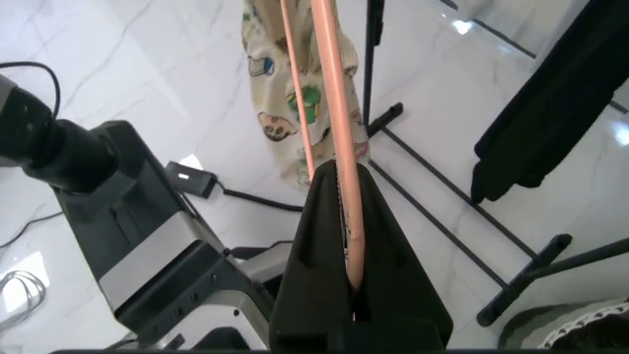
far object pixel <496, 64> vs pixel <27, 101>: pixel <496, 64>
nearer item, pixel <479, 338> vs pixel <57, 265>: pixel <479, 338>
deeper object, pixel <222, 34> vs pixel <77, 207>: pixel <222, 34>
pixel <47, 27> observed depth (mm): 1797
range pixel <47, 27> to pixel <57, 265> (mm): 1464
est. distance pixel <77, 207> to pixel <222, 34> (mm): 1410
